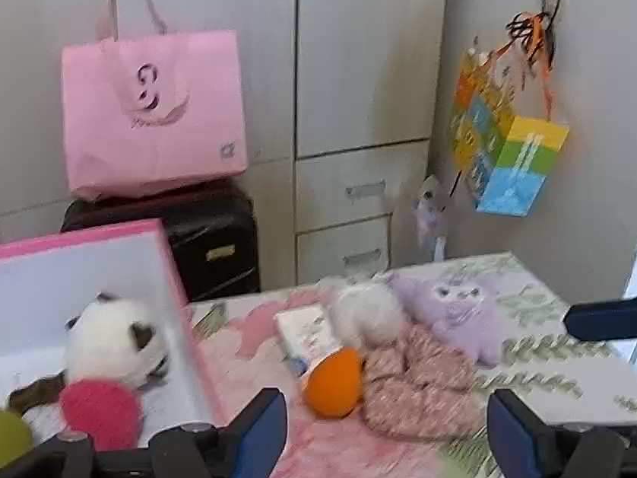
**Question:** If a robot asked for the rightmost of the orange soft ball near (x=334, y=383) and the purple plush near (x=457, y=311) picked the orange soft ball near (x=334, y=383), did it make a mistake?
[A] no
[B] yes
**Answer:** [B]

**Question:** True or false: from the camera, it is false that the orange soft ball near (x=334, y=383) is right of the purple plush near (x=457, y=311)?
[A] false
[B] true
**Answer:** [B]

